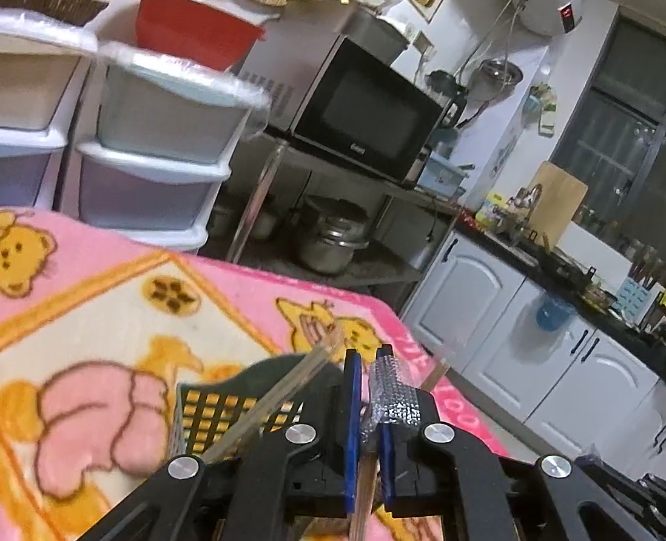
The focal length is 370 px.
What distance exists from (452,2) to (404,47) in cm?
88.6

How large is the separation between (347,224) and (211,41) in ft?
2.25

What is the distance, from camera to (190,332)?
0.46m

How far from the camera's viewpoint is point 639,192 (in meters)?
1.69

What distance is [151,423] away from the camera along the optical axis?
1.030ft

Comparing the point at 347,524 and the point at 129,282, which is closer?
the point at 347,524

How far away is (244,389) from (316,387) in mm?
55

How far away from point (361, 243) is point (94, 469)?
1.04 metres

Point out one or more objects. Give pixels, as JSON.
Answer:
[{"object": "wrapped chopstick", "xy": [363, 500]}]

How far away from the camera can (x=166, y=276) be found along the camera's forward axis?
54.4cm

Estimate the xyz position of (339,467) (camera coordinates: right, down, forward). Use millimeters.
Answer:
(1, 40, 69)

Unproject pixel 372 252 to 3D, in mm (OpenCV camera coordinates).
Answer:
(180, -86, 1722)

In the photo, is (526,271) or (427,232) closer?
(526,271)

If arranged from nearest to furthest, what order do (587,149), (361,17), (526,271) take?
(361,17)
(526,271)
(587,149)

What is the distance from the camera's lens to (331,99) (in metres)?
0.79

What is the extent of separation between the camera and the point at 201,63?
0.61 metres

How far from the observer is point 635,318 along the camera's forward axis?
157.7 cm

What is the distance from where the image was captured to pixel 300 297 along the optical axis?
0.70 meters
